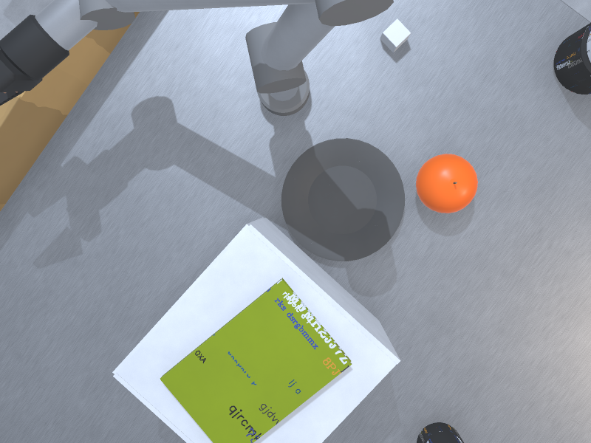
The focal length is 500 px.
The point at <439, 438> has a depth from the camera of 0.699m.
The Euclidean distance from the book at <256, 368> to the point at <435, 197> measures 0.322m.
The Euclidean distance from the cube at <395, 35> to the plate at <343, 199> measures 0.241m.
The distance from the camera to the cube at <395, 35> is 0.697m.
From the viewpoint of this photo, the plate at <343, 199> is 0.734m away.
